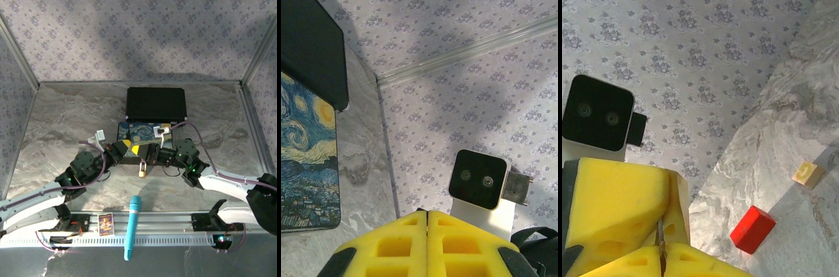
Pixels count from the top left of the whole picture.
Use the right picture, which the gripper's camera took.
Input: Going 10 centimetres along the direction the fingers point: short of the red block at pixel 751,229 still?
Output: Yes.
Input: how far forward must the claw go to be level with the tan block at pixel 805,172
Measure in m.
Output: Still 0.258 metres.
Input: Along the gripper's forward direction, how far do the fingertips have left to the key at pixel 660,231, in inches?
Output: Approx. 0.3 inches.
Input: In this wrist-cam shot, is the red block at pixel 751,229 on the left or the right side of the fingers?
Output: I'm going with right.
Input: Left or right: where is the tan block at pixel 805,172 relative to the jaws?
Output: Pretty sure it's right.
